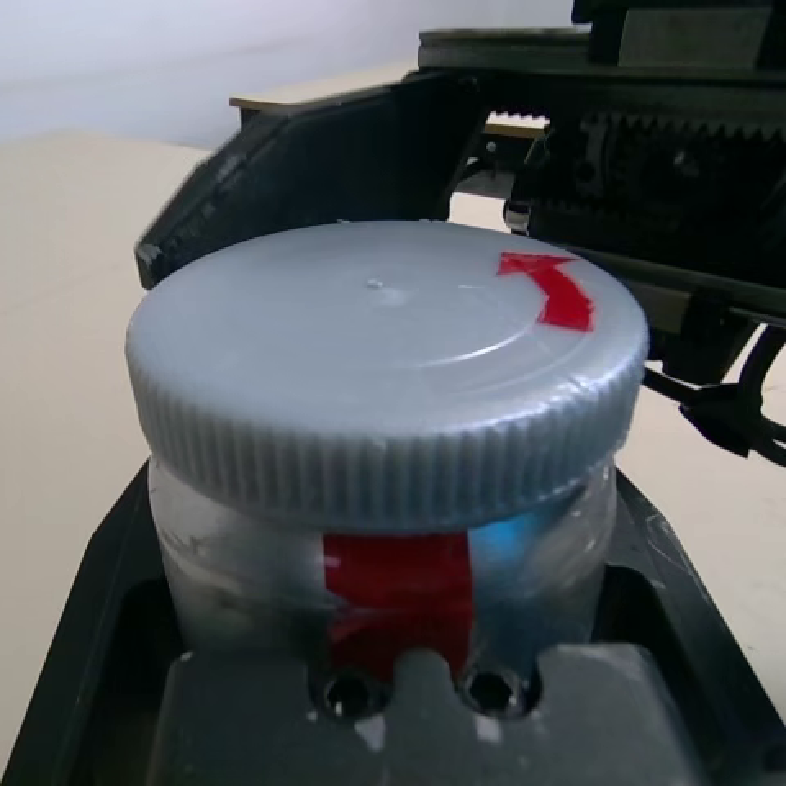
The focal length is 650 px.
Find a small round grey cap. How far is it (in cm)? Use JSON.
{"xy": [385, 375], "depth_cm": 6.3}
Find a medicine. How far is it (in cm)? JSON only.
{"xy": [385, 408], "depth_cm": 5.9}
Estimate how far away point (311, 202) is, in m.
0.113
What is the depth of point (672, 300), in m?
0.122
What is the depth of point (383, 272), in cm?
8.2
